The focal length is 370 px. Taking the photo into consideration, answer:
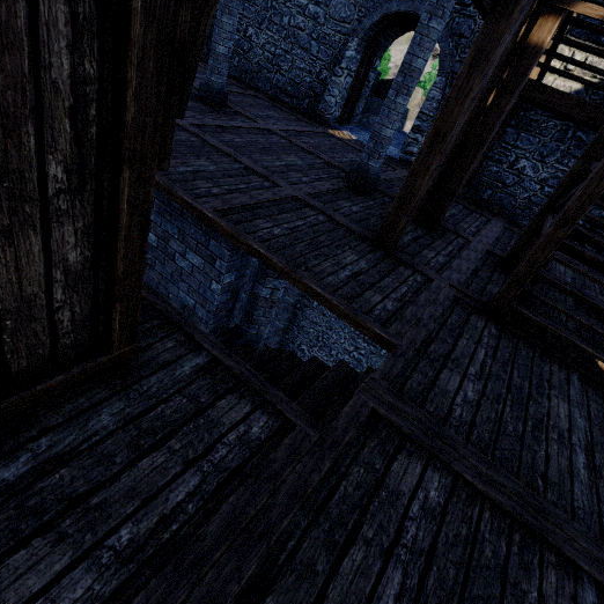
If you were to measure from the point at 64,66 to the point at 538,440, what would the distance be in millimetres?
4290

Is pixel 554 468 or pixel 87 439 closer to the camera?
pixel 87 439

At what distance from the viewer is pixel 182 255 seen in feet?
17.7

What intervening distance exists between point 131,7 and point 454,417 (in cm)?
347

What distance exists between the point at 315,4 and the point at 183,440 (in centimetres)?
1441

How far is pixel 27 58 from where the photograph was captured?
1.23 meters

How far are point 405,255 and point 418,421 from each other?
3384 millimetres

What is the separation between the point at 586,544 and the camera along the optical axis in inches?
104

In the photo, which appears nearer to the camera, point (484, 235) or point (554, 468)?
point (554, 468)

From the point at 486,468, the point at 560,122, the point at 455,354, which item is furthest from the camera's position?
the point at 560,122

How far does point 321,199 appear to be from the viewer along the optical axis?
6697 mm

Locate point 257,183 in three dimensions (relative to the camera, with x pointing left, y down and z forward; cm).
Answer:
(74, -198, 625)

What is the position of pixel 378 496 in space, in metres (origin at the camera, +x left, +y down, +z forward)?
(-0.51, 1.30, 2.43)

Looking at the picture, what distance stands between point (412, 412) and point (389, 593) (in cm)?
138

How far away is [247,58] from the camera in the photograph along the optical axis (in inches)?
554

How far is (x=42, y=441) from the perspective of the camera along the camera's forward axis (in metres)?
2.03

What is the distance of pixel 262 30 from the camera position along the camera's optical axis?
13387 mm

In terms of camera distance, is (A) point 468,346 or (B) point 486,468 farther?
(A) point 468,346

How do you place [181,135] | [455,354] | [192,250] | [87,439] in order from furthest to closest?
[181,135] → [192,250] → [455,354] → [87,439]

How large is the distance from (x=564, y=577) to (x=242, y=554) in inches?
85.8

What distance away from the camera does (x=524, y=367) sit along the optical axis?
442 cm

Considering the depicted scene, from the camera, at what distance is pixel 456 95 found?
4.54m

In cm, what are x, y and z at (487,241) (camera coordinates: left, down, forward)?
(-413, -134, 818)
